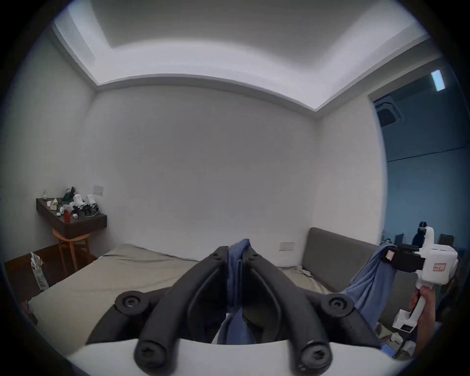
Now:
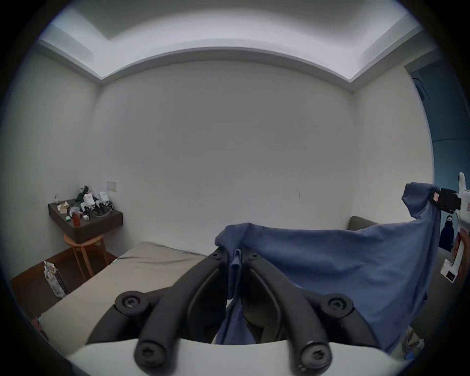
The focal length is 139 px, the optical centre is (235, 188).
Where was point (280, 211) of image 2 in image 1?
[244, 221]
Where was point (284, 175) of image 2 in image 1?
[248, 192]
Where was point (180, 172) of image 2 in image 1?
[162, 184]
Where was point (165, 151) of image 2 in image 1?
[151, 165]
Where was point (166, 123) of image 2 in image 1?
[153, 141]
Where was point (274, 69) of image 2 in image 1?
[249, 100]
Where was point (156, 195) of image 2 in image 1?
[139, 202]
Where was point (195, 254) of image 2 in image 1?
[171, 256]
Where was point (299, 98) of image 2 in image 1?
[267, 127]
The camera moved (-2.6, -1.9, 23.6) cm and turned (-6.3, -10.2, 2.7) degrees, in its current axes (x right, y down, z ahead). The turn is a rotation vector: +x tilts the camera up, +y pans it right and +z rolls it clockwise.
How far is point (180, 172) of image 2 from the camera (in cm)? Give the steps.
In image 1: (162, 184)
Lens distortion: too large to triangulate
Depth ≈ 106.1 cm
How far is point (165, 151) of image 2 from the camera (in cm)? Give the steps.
In image 1: (151, 165)
Lens distortion: too large to triangulate
Depth ≈ 105.1 cm
